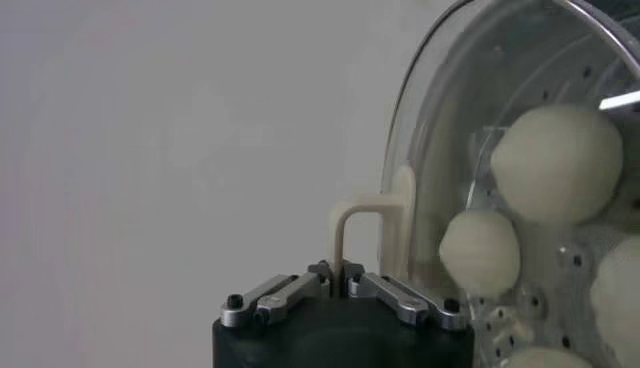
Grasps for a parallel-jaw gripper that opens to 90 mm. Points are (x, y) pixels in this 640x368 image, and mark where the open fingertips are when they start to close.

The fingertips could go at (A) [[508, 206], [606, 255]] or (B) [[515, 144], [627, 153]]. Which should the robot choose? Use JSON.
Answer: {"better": "B", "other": "slips"}

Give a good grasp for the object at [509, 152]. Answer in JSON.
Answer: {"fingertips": [[544, 108], [549, 231]]}

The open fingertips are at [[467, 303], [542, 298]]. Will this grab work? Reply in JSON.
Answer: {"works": false, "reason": "slips"}

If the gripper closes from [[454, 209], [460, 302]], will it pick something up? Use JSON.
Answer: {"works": false, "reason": "misses"}

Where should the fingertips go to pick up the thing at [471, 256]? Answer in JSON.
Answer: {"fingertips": [[478, 202], [485, 306]]}

